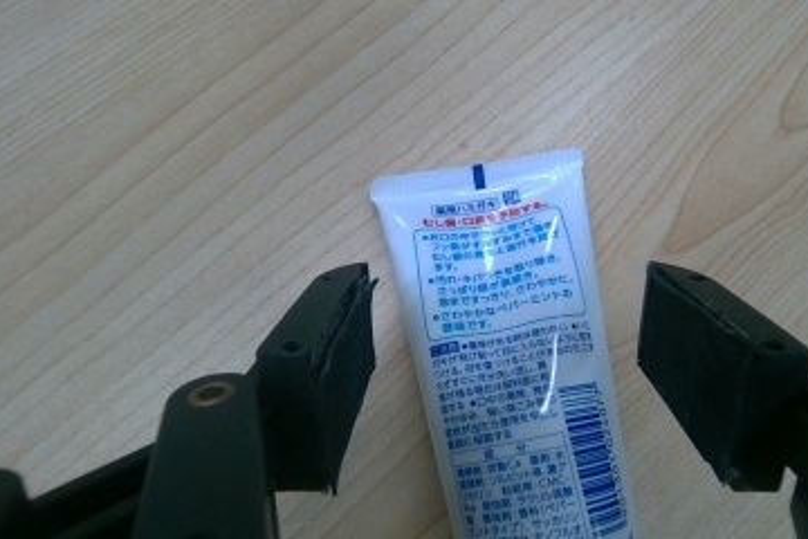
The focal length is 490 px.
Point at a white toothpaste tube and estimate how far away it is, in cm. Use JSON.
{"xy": [506, 337], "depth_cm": 12.2}
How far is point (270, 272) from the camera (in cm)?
14.2
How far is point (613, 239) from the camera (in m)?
0.146
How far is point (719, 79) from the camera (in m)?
0.155
